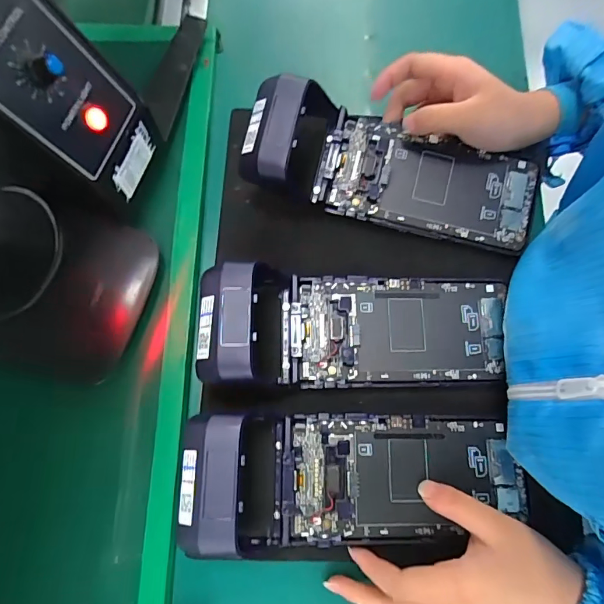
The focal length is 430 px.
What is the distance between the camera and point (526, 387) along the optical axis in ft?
0.799

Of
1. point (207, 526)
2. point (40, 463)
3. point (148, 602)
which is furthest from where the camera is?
point (40, 463)

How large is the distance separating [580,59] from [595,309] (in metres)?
0.200

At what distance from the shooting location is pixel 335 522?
0.263 m

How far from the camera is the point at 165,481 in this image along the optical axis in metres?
0.301

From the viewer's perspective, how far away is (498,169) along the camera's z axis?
1.089 feet

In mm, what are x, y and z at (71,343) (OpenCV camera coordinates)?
(-159, 30, 305)

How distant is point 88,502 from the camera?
0.935 feet

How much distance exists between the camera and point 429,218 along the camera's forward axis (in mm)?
328

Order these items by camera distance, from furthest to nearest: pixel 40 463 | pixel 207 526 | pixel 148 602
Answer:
pixel 40 463, pixel 148 602, pixel 207 526

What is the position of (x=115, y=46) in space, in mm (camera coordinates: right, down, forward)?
(-159, -218, 392)

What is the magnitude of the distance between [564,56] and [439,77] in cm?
9.5

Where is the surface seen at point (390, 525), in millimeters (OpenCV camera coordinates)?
(57, 144, 263)

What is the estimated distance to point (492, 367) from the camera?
293 millimetres

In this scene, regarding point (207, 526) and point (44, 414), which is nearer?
point (207, 526)

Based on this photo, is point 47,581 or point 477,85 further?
point 477,85

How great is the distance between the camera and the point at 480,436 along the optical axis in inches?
10.97

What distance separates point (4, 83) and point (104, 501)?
0.825ft

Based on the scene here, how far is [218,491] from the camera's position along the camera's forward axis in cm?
23.7

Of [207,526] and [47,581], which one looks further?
[47,581]

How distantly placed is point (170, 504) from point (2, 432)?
0.119 m

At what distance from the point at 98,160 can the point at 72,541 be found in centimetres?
24.2

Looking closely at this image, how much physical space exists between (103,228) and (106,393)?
118mm
